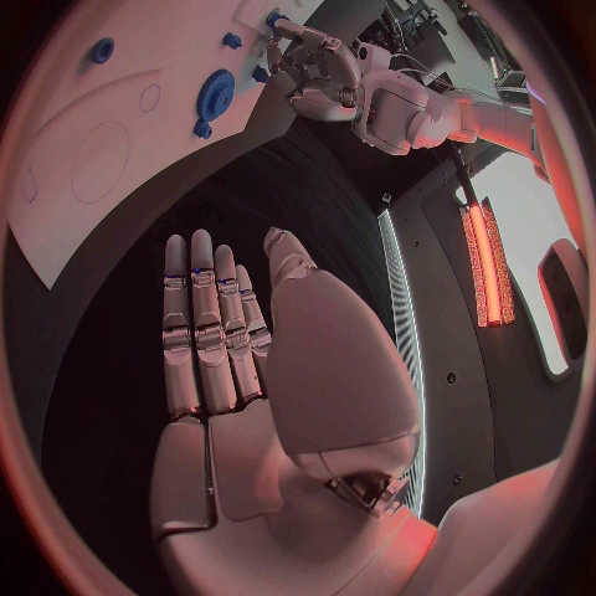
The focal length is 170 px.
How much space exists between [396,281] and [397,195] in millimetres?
1471

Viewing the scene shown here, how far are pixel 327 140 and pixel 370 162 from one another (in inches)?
28.33

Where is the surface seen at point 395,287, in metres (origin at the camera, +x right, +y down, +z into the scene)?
(1.151, -0.093, 1.687)

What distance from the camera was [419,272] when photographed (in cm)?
150.9

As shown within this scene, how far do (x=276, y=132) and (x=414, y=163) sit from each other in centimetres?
264.2

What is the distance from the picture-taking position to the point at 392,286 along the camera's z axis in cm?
172.9

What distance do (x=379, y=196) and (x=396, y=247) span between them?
961 millimetres

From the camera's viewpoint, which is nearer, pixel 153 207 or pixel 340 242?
pixel 153 207

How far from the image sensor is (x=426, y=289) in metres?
1.356

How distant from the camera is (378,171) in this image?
7.145ft

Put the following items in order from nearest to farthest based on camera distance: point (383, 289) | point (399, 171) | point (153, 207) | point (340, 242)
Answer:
point (153, 207) → point (340, 242) → point (383, 289) → point (399, 171)

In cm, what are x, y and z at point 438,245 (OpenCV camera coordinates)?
(157.8, -45.6, 138.1)

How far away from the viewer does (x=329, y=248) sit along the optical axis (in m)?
1.078

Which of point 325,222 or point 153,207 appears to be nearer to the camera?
point 153,207

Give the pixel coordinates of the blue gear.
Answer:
(217, 93)

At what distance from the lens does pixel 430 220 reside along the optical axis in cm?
158.8

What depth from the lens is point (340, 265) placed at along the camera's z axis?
3.609 ft

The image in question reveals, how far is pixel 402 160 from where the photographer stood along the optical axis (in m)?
1.924
